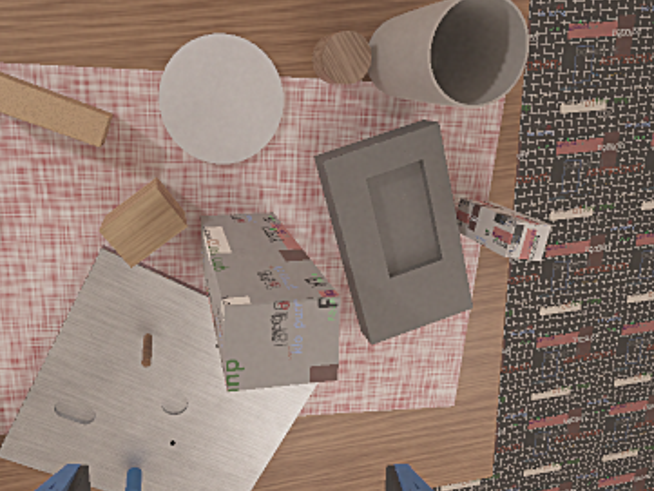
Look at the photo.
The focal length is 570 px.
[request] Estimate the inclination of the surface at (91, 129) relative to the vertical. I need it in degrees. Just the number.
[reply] 90
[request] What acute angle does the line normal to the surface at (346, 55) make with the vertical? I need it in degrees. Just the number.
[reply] 0
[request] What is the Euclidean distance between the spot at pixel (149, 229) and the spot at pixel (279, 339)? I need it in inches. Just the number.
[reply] 6.3
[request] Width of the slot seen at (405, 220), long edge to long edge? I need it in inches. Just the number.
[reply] 1.9
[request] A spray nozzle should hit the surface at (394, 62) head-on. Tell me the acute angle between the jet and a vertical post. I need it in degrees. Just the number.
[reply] 89
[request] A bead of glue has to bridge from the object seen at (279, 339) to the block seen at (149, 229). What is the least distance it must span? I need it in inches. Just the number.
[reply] 0.5
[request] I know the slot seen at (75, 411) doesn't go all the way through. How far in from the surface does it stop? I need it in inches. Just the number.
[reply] 0.2
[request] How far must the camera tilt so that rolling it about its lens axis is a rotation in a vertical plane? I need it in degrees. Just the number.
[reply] 67
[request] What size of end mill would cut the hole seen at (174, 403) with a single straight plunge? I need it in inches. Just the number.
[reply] 0.9
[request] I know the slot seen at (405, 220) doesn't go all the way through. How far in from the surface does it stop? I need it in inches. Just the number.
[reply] 0.3
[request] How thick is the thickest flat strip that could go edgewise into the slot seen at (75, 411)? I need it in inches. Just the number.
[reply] 0.7
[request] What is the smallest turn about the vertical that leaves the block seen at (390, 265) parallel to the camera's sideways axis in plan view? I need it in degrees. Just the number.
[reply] 75
